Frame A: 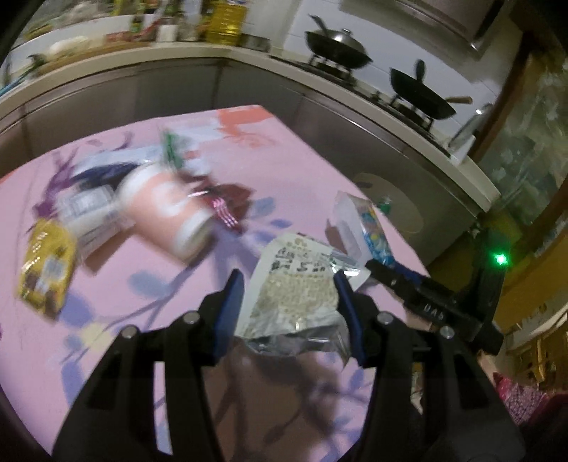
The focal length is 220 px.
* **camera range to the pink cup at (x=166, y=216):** 16.5 cm
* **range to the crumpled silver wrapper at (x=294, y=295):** 11.2 cm
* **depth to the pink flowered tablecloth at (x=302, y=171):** 37.4 cm
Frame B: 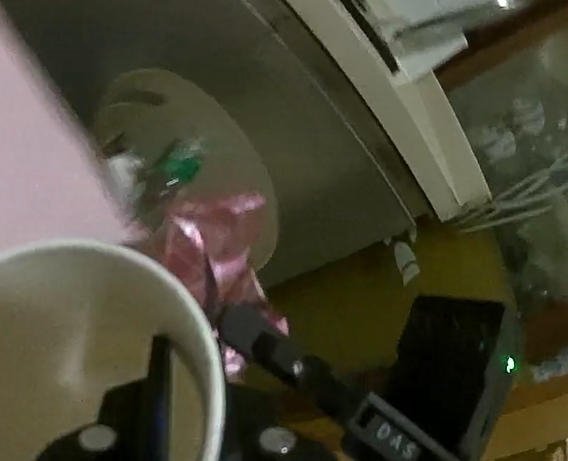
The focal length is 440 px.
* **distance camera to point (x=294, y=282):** 82.2 cm
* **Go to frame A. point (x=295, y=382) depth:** 16.8 cm
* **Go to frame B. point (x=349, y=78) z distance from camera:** 50.9 cm
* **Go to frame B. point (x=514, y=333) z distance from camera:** 21.3 cm
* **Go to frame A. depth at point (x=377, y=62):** 83.3 cm
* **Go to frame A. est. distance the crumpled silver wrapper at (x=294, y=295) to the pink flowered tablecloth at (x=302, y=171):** 29.5 cm
